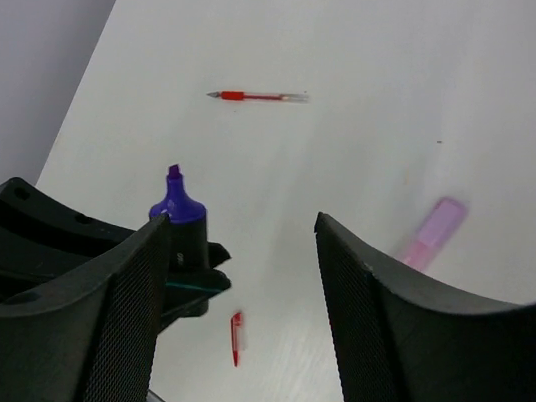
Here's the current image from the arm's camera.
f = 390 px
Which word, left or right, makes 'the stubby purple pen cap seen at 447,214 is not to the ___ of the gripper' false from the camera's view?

right

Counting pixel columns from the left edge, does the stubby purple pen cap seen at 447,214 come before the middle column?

no

